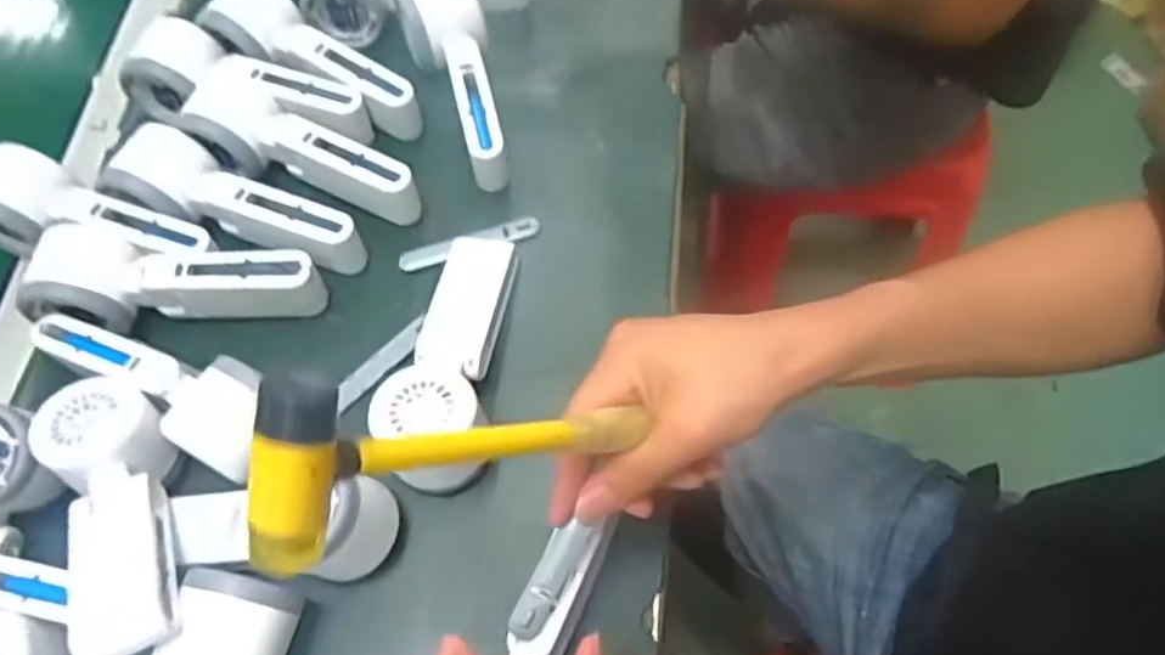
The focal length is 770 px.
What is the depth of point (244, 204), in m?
0.472
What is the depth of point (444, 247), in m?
0.514
